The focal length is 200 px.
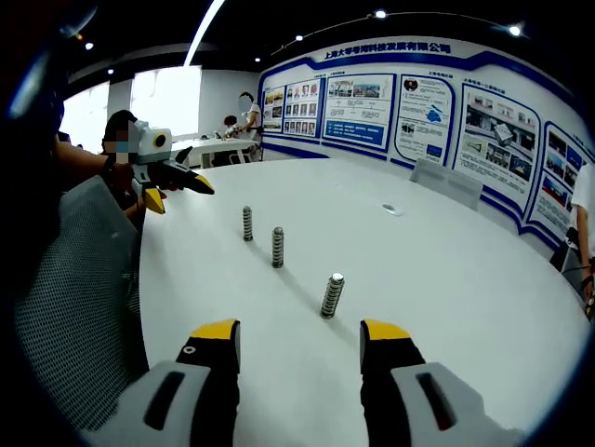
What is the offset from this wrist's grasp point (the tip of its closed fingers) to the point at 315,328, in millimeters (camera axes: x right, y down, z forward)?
(11, 43, 63)

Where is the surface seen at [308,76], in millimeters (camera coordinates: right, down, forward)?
(126, -2717, 2713)

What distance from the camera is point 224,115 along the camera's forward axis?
3.880 m

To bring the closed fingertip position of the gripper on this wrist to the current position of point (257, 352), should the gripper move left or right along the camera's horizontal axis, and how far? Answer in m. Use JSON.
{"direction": "left", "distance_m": 0.046}

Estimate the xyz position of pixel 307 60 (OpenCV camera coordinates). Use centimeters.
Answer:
(11.2, -306.1, 258.1)

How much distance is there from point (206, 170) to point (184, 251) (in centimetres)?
60.2

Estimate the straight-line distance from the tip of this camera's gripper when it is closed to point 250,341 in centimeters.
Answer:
8.4

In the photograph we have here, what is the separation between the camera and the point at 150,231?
314 millimetres

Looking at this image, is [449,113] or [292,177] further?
[449,113]

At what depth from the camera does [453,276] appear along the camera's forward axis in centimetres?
27.0

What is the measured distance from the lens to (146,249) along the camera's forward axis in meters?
0.265

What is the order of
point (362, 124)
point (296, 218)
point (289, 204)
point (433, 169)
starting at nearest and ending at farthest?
1. point (296, 218)
2. point (289, 204)
3. point (433, 169)
4. point (362, 124)

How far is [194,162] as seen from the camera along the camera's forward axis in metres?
3.926

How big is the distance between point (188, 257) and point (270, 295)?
148mm

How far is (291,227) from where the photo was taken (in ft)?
1.233

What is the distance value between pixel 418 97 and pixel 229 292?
245.6 centimetres

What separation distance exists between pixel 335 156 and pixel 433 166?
84.05 inches

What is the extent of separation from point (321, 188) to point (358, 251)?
0.334 meters

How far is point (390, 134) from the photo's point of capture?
1.992 metres

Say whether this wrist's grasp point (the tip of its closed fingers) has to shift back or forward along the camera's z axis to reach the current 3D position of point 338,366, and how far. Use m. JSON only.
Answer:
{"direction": "forward", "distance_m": 0.024}

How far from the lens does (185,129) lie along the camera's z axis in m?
3.478

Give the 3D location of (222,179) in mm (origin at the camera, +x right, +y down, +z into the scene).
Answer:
(-279, -178, 641)

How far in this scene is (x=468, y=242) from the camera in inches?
15.29

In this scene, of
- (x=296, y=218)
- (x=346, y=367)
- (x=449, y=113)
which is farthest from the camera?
(x=449, y=113)

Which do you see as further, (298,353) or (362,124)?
(362,124)

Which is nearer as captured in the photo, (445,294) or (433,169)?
(445,294)

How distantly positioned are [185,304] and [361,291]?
0.732 ft
